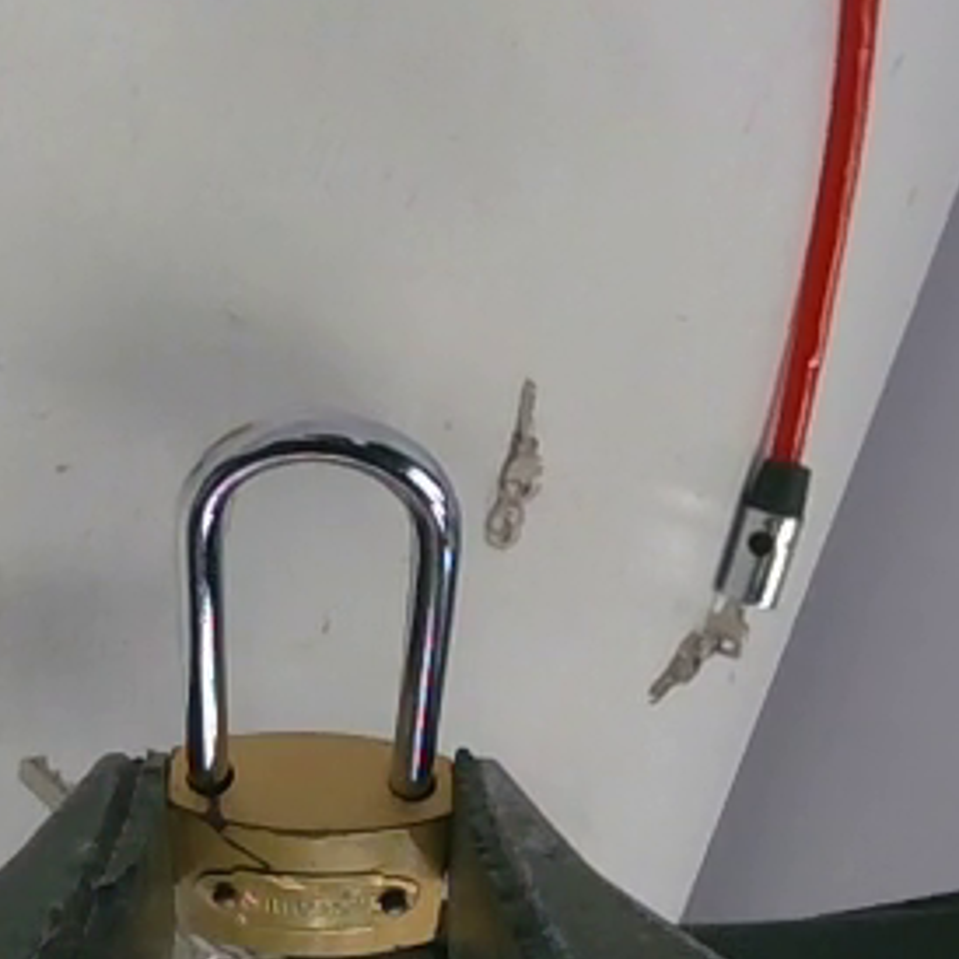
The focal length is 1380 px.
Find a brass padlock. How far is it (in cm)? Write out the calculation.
Location: (309, 834)
Edge pixels: (303, 955), (324, 423)
Apparent span = sqrt((324 - 303)^2 + (955 - 423)^2) = 532 px
Real span: about 5.8 cm
Depth = focal length * real span / apparent span = 1380 * 5.8 / 532 = 15.0 cm
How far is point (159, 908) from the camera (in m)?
0.128
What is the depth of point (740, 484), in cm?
55.7
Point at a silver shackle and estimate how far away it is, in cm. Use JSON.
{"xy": [351, 442], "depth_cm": 13.4}
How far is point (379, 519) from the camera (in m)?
0.343
